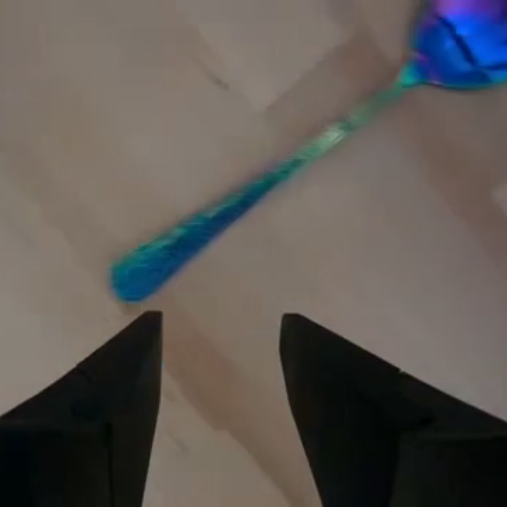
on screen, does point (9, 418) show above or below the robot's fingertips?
below
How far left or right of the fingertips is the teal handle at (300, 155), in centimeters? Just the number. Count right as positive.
3.2
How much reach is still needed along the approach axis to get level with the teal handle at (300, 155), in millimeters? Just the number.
80
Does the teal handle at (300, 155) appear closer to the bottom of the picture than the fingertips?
no
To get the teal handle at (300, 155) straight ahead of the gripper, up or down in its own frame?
up
